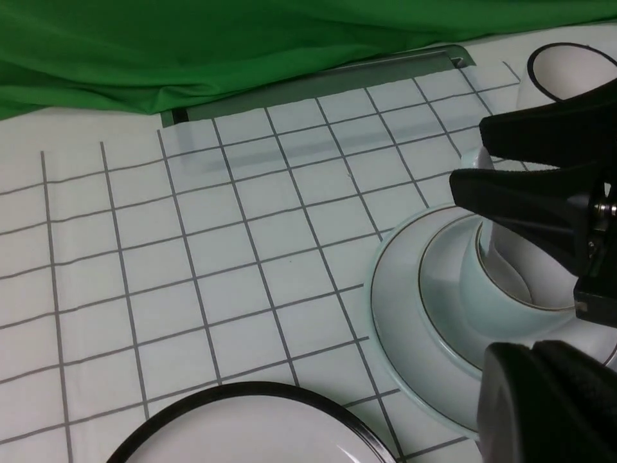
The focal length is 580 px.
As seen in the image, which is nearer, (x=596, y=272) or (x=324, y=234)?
(x=596, y=272)

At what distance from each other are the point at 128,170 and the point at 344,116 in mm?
190

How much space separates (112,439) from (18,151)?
259mm

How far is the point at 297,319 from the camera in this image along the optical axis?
1.314 ft

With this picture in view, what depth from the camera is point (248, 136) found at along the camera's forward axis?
49.7cm

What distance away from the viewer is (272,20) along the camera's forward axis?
513mm

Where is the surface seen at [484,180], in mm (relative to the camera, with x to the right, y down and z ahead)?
(81, -23, 268)

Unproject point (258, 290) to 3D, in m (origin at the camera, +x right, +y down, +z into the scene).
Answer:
(-0.035, 0.042, 0.412)

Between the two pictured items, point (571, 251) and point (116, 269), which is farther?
point (116, 269)

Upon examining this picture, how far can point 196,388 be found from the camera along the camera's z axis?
1.211 feet

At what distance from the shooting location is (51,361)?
37.6 cm

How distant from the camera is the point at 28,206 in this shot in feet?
1.463

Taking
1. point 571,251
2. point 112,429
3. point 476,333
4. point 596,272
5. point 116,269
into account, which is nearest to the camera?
point 596,272

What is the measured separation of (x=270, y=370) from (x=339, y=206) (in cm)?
14.6

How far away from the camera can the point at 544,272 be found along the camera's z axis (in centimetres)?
38.5

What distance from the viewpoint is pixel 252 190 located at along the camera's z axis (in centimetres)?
46.5

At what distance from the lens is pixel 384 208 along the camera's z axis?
1.509 ft

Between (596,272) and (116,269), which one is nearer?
(596,272)

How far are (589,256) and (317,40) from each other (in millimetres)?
368

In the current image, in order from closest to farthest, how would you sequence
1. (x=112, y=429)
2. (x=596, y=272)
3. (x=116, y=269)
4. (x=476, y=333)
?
(x=596, y=272) < (x=112, y=429) < (x=476, y=333) < (x=116, y=269)

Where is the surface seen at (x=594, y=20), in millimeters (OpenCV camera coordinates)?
(298, -220, 612)

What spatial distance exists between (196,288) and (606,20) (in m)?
0.512

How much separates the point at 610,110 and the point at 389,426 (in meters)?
0.218
